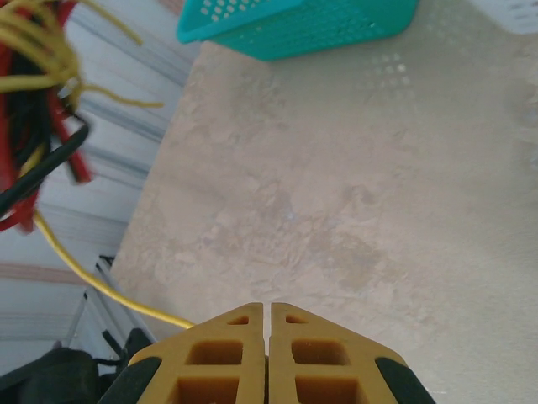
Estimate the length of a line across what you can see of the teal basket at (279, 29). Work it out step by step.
True size ≈ 23.5 cm
Opposite edges: (177, 30), (403, 30)
Size in the image = 403 - 177 = 226 px
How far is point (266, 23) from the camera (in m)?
0.297
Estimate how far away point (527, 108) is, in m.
0.213
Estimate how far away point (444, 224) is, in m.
0.228
